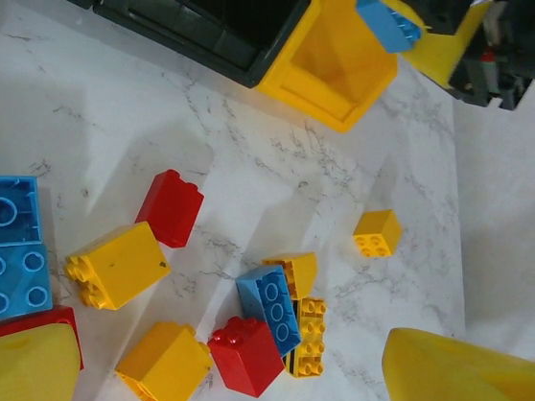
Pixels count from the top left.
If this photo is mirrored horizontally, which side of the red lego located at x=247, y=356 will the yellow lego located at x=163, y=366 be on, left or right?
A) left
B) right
B) right
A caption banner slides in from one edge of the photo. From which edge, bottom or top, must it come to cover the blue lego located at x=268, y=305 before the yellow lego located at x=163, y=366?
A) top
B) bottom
A) top
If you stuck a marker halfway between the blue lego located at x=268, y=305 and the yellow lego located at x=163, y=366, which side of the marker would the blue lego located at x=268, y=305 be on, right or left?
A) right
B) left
A) right
